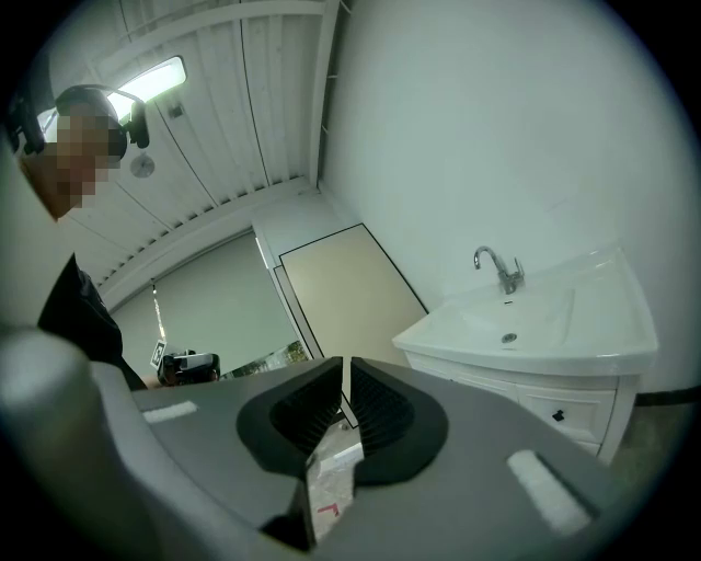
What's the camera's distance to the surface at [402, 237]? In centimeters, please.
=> 126.0 centimeters
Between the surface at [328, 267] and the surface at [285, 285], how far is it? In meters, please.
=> 0.548 meters
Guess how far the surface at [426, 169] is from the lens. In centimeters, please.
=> 79.7 centimeters
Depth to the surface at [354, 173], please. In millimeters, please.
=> 1426 millimeters
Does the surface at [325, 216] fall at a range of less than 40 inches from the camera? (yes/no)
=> no
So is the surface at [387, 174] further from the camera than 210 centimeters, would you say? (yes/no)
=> no
